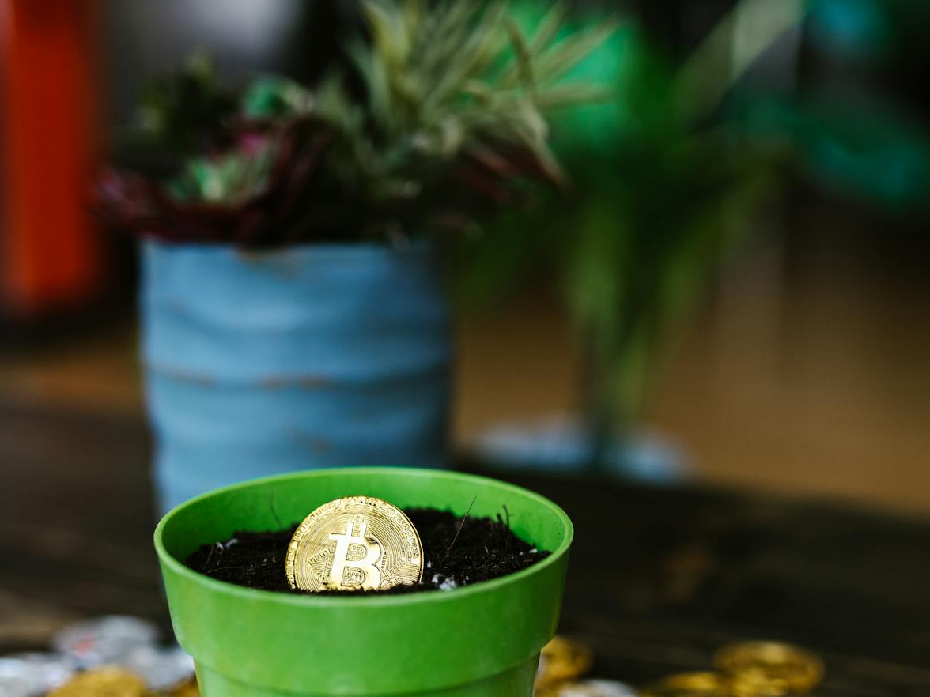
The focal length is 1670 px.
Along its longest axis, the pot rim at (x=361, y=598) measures 9.7 cm.
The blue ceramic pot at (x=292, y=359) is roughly 10.6 cm across.
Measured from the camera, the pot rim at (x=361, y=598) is 38.7 cm away.
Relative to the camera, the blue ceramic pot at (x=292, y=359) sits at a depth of 57.2 cm.
